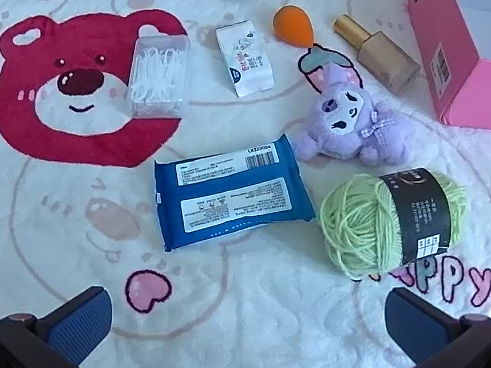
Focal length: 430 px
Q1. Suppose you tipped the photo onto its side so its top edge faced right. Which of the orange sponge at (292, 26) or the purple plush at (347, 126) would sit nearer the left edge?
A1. the purple plush

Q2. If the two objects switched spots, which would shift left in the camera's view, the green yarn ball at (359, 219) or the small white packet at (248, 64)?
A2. the green yarn ball

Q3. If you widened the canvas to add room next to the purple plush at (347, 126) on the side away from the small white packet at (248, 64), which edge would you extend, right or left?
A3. right

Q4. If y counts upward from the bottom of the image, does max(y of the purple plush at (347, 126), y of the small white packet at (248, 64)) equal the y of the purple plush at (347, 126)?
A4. no

